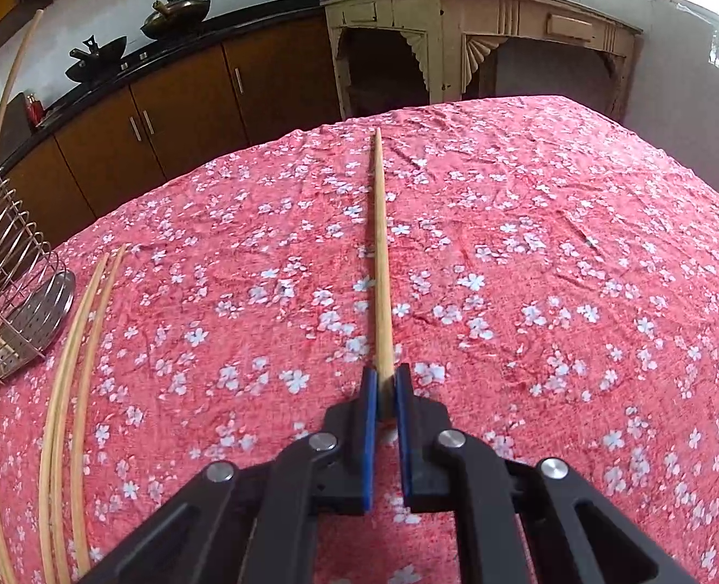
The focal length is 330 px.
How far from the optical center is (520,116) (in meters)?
0.31

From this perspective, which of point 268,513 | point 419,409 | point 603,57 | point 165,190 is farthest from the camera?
point 603,57

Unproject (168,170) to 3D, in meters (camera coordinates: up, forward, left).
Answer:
(0.479, 1.106, 0.771)

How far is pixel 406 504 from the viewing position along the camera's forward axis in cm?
6.7

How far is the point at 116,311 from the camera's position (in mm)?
173

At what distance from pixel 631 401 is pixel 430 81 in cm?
65.9

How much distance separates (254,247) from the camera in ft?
0.64

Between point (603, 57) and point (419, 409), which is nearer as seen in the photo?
point (419, 409)

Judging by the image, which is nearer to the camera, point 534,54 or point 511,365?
point 511,365

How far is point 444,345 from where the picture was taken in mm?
135

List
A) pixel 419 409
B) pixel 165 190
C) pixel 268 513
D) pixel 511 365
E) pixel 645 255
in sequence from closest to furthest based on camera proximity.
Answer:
pixel 268 513 → pixel 419 409 → pixel 511 365 → pixel 645 255 → pixel 165 190

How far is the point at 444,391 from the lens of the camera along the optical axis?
0.12 meters

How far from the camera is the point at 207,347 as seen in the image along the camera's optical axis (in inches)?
5.82

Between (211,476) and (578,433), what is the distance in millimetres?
125

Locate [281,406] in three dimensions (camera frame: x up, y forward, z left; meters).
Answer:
(-0.045, 0.125, 0.032)

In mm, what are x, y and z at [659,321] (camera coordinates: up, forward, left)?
(-15, 121, -157)

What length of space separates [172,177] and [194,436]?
1.33 m

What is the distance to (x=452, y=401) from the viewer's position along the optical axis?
4.66 inches

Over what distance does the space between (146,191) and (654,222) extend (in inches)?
58.63

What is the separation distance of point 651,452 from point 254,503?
14.6 cm

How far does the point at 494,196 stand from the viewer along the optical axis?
20.4cm

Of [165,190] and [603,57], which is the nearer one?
[165,190]

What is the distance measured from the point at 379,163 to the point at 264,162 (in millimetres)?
106
